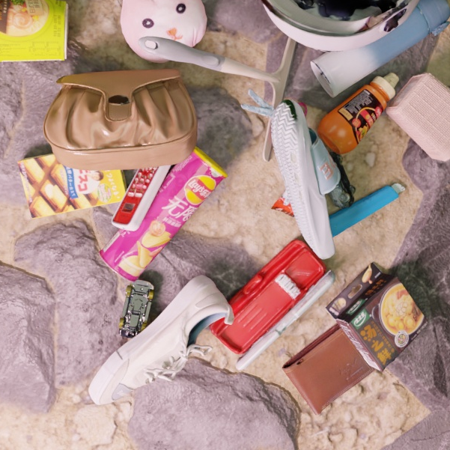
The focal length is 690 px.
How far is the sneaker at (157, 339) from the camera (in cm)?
101.7
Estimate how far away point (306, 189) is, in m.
0.96
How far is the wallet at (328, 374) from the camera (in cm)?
110.4
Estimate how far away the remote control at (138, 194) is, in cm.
98.9
